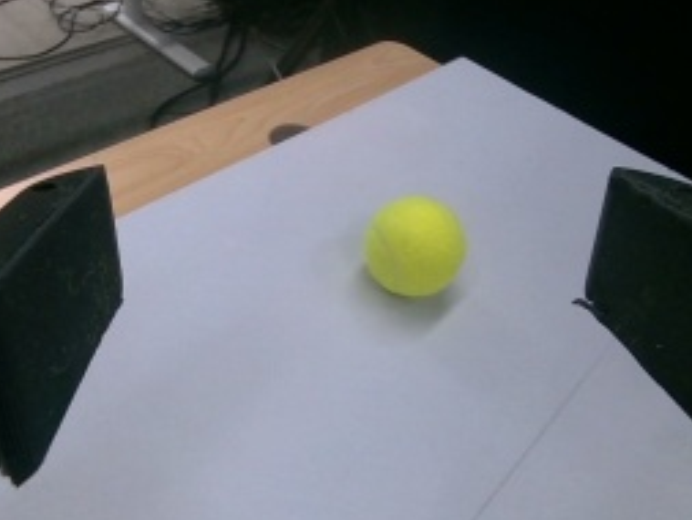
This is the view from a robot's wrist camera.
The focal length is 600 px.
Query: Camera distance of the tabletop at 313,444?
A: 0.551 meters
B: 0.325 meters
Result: B: 0.325 meters
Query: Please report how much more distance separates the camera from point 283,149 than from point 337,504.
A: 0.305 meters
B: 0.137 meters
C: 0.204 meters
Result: C: 0.204 meters
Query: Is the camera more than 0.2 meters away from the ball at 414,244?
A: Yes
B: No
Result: A: Yes
